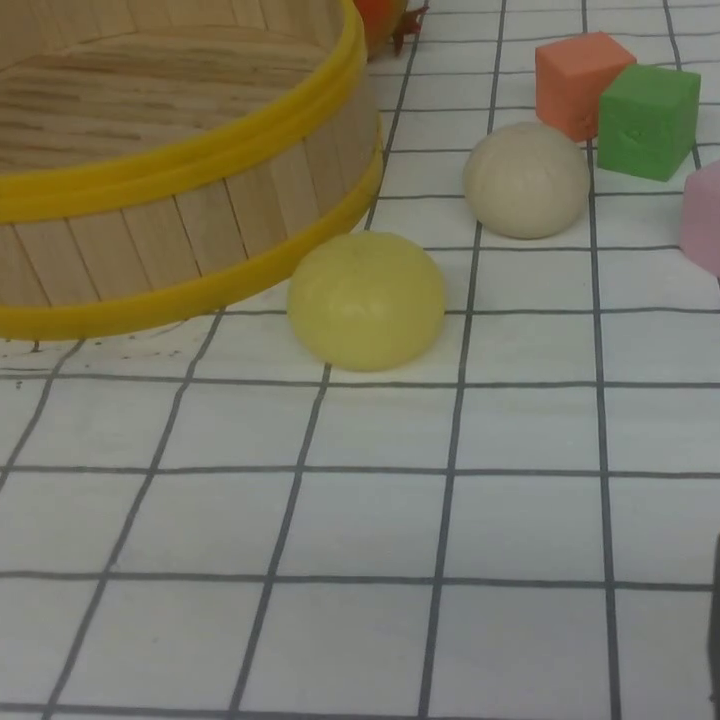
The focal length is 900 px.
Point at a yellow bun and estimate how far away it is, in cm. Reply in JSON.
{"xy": [366, 300], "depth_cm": 30.6}
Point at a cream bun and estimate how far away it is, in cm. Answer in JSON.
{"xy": [527, 180], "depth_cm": 35.3}
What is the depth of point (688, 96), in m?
0.384
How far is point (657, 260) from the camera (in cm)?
35.2
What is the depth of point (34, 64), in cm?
44.7
